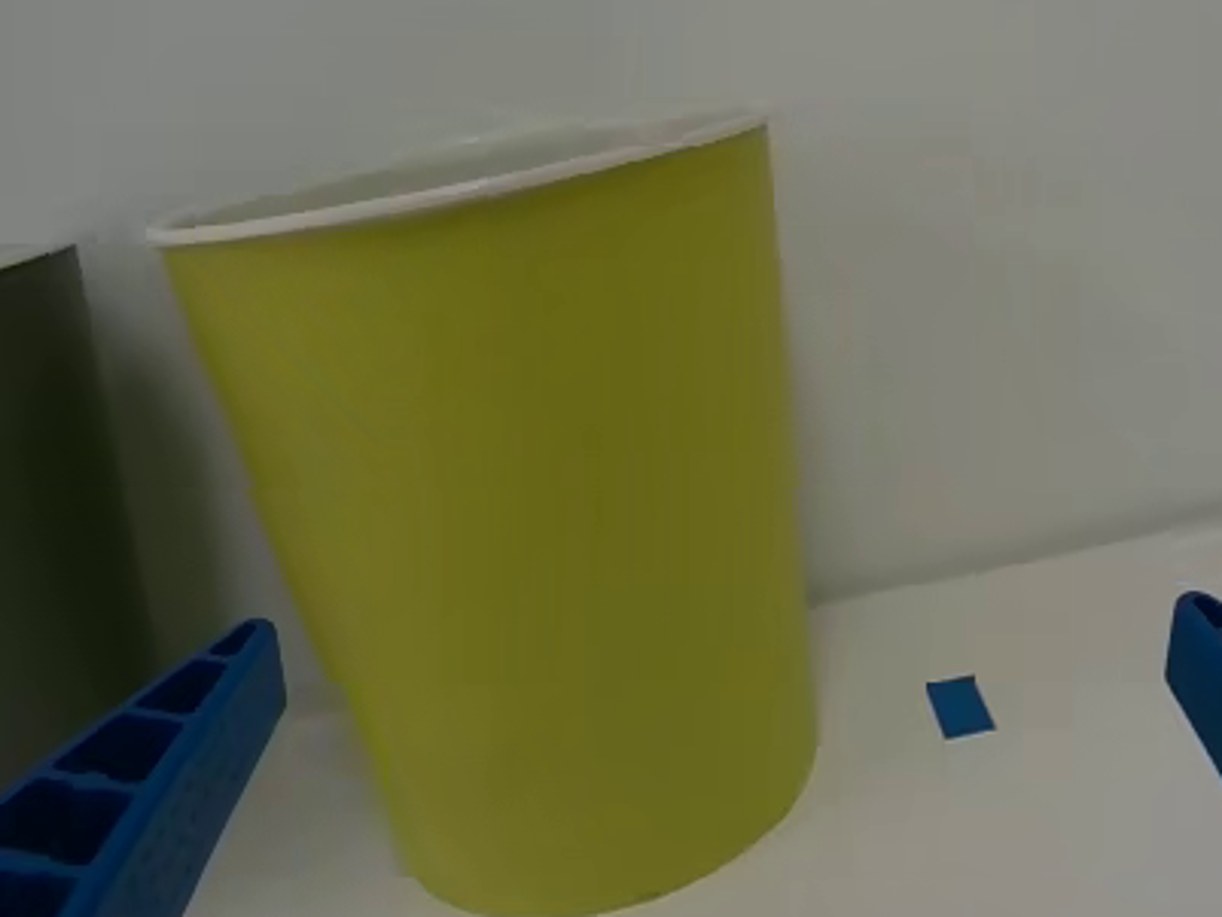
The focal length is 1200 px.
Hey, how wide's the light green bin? About 167 millimetres.
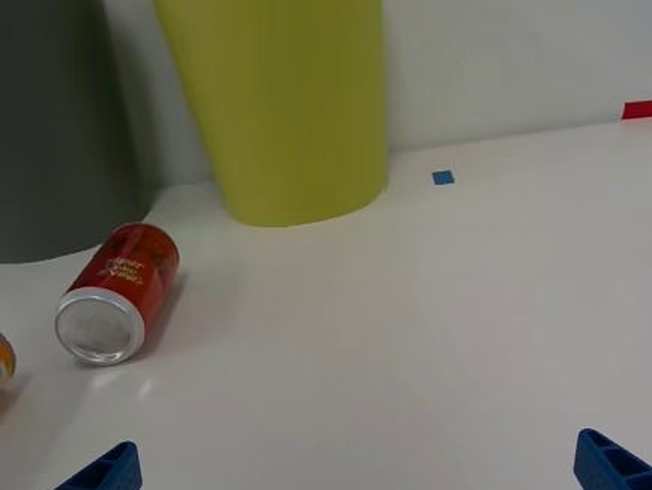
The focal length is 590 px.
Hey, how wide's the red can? About 53 millimetres.
